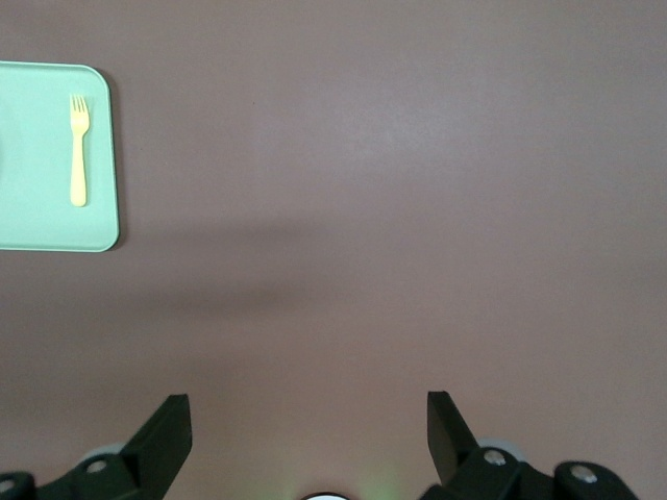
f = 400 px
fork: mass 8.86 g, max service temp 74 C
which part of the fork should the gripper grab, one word Handle
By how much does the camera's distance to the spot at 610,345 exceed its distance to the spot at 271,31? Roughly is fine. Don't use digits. Eleven centimetres
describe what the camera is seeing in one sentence A pale yellow fork lies on a mint green tray at the left of a plain brownish-grey surface, with two black gripper fingers showing along the bottom edge.
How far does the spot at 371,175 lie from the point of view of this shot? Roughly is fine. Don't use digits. Sixty centimetres
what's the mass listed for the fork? 8.86 g
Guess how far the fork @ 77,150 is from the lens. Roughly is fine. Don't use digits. Fifty-eight centimetres
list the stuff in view Mint green tray, yellow fork, black gripper fingers, small white rounded thing at the bottom edge
